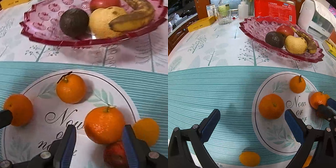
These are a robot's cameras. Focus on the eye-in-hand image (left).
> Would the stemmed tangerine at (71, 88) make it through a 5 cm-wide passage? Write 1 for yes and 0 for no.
1
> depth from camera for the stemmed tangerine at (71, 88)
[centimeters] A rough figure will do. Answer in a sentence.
The range from the camera to the stemmed tangerine at (71, 88) is 17 cm.
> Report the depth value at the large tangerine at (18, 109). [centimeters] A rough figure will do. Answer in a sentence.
The camera sees the large tangerine at (18, 109) at a depth of 16 cm.
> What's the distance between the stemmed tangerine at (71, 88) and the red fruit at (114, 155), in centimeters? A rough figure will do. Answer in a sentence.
The actual distance between the stemmed tangerine at (71, 88) and the red fruit at (114, 155) is close to 9 cm.
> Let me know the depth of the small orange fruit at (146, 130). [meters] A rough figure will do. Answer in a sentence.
The depth of the small orange fruit at (146, 130) is 0.14 m.
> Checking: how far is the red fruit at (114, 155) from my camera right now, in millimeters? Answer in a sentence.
Measured from the camera, the red fruit at (114, 155) is 130 mm away.
